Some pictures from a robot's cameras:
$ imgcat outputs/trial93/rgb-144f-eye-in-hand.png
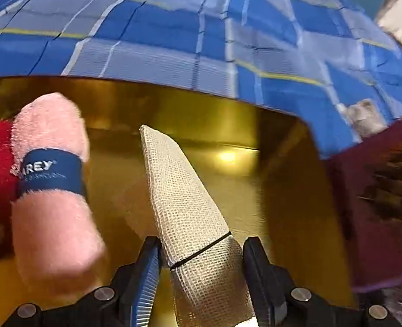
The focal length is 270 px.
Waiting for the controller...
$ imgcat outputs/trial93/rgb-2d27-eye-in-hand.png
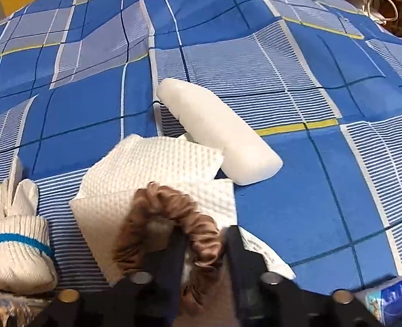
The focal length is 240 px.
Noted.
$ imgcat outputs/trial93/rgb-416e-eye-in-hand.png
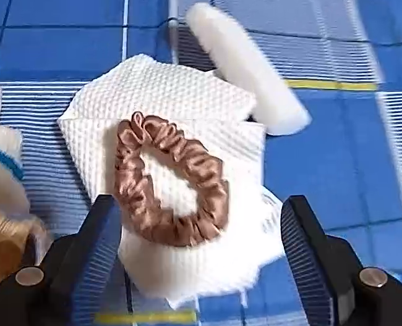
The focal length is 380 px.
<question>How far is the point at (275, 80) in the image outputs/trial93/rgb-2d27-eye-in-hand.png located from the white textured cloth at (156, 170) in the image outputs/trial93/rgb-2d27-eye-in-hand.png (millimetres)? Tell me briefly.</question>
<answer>The distance is about 164 mm.</answer>
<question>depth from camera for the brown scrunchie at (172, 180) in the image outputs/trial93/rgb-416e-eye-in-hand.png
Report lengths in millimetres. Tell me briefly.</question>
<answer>It's 198 mm away.</answer>
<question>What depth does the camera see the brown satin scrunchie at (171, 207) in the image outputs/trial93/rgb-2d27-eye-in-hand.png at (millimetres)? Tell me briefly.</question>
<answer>Roughly 116 mm from the viewpoint.</answer>
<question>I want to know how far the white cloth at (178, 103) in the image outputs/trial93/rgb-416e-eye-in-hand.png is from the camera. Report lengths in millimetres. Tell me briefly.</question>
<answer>It's 214 mm away.</answer>
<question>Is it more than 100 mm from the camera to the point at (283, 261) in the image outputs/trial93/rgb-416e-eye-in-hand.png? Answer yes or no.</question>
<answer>yes</answer>
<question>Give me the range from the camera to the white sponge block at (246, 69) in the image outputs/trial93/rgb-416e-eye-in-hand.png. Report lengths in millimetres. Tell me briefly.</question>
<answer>I'd estimate 217 mm.</answer>
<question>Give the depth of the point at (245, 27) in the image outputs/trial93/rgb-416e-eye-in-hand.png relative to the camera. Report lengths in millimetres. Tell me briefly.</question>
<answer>Maybe 285 mm.</answer>
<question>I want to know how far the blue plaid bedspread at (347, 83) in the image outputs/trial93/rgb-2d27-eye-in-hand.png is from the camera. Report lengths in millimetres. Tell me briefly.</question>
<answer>Roughly 221 mm from the viewpoint.</answer>
